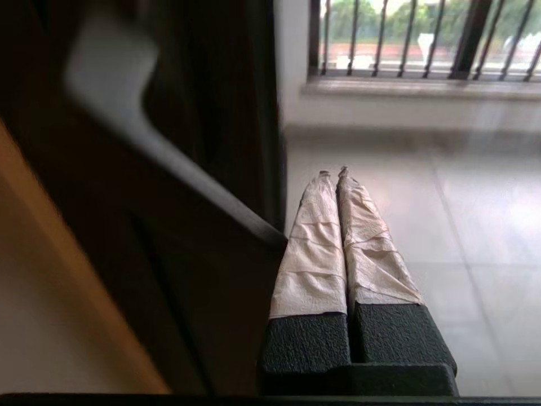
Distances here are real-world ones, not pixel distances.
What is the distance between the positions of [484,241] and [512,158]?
1.956 feet

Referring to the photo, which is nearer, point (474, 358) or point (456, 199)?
point (474, 358)

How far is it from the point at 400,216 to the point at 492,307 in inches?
18.82

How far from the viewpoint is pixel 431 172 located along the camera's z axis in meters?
1.645

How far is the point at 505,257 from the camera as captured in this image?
4.308ft

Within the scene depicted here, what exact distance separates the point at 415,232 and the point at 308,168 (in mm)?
565

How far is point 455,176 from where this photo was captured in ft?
5.316

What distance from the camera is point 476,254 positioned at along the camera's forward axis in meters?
1.329

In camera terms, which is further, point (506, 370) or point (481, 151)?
point (481, 151)

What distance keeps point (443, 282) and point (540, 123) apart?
104.3 cm

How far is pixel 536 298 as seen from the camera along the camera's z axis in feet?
3.919

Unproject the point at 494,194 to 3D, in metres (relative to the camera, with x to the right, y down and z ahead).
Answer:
(0.993, -0.037, 1.538)

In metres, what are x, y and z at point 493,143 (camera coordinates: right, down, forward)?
(1.128, -0.301, 1.754)

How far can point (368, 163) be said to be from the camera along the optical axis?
1.707 metres

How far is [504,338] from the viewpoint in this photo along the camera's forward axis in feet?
3.634

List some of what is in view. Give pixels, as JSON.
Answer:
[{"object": "blurred dark lever handle", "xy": [183, 164]}]

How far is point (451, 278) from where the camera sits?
1.266 meters
